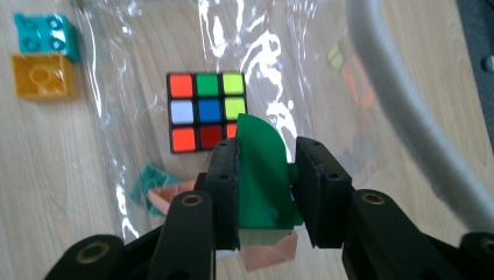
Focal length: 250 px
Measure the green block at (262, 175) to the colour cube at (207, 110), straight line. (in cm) 9.5 centimetres
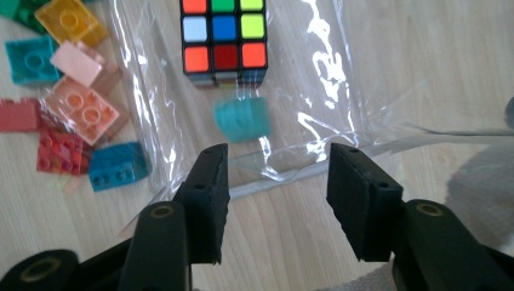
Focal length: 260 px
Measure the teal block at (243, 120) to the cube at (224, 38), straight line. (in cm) 7.0 centimetres
